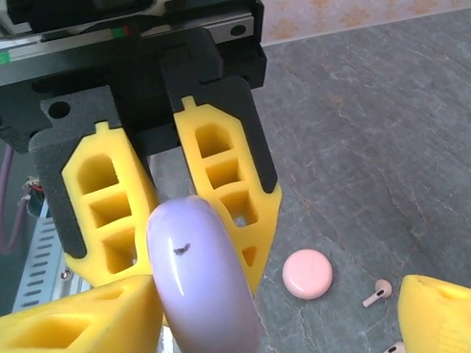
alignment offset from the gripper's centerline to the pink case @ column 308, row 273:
Right: 26 mm and down: 193 mm
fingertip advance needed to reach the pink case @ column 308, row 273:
208 mm
